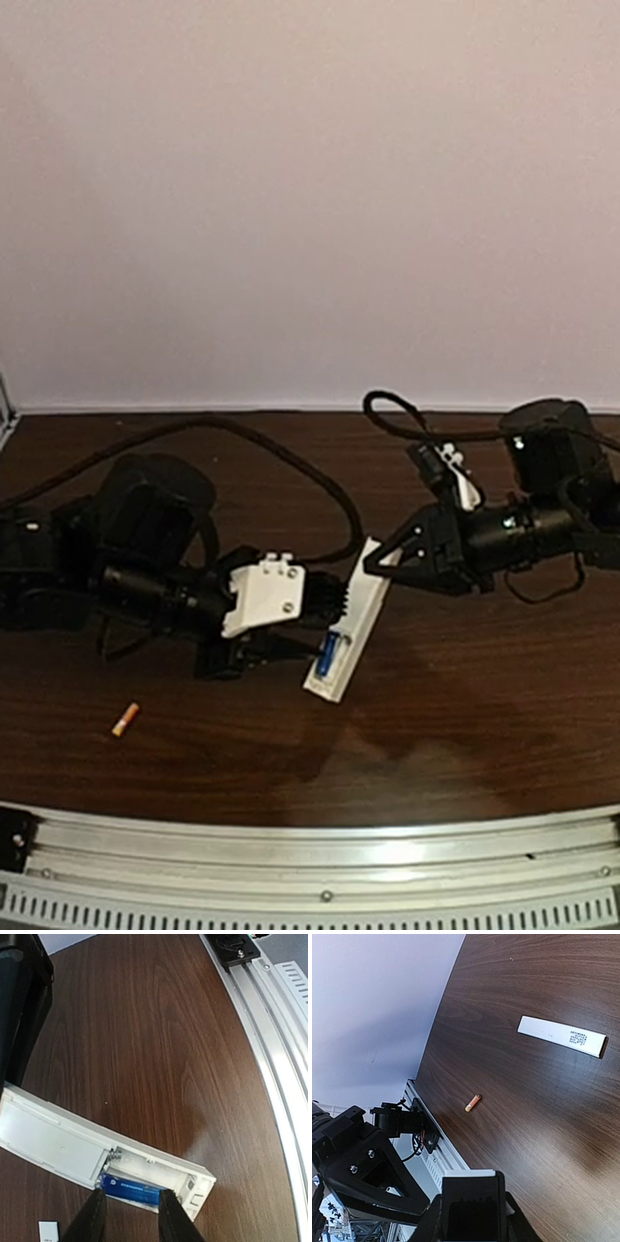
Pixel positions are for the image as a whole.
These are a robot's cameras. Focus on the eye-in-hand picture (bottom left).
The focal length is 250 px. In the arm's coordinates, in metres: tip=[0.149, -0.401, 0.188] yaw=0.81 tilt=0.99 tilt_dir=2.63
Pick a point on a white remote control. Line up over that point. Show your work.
White remote control: pixel (33, 1132)
Spot straight below the gripper: (149, 1200)
Offset right in the image ≈ -0.047 m
Offset up in the image ≈ 0.029 m
Image right, in the arm's axes = (cos(yaw), sin(yaw)) = (cos(0.81), sin(0.81)) = (0.689, 0.724)
Image up, in the arm's axes = (-sin(yaw), cos(yaw)) = (-0.724, 0.689)
Move = offset right × image right + offset up × image up = -0.047 × (0.689, 0.724) + 0.029 × (-0.724, 0.689) = (-0.053, -0.014) m
Target = tip + move = (0.149, -0.401) + (-0.053, -0.014) = (0.096, -0.415) m
Length of the move = √((-0.053)² + (-0.014)²) = 0.055 m
Lined up before the move (within 0.02 m)? 0.055 ≥ 0.02, so no
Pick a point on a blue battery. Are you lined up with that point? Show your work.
Blue battery: pixel (134, 1192)
Spot straight below the gripper: (149, 1200)
Offset right in the image ≈ -0.007 m
Offset up in the image ≈ 0.004 m
Image right, in the arm's axes = (cos(yaw), sin(yaw)) = (cos(0.81), sin(0.81)) = (0.689, 0.724)
Image up, in the arm's axes = (-sin(yaw), cos(yaw)) = (-0.724, 0.689)
Move = offset right × image right + offset up × image up = -0.007 × (0.689, 0.724) + 0.004 × (-0.724, 0.689) = (-0.008, -0.002) m
Target = tip + move = (0.149, -0.401) + (-0.008, -0.002) = (0.141, -0.403) m
Length of the move = √((-0.008)² + (-0.002)²) = 0.008 m
Lined up (within 0.02 m)? 0.008 < 0.02, so yes
